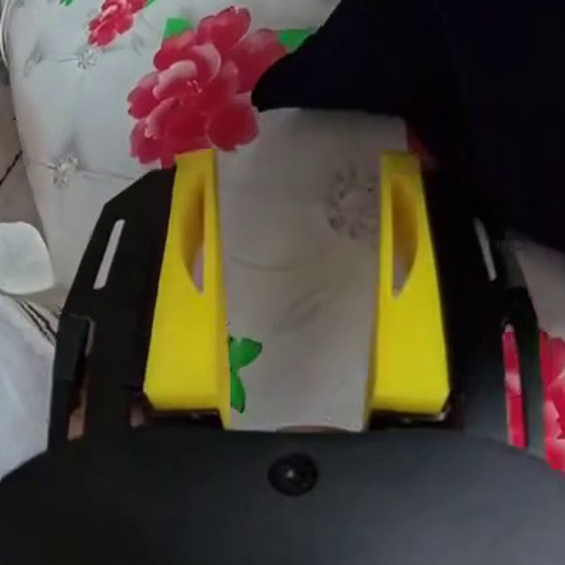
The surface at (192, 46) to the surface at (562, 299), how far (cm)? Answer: approx 27.0 cm
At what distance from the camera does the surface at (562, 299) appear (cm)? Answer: The depth is 14.3 cm.
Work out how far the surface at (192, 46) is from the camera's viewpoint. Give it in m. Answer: That's 0.243 m.
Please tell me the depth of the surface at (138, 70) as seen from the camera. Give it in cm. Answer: Estimated at 26.2 cm.
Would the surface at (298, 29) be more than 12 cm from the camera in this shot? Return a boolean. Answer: true
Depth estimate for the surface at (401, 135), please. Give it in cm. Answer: 17.4 cm from the camera.
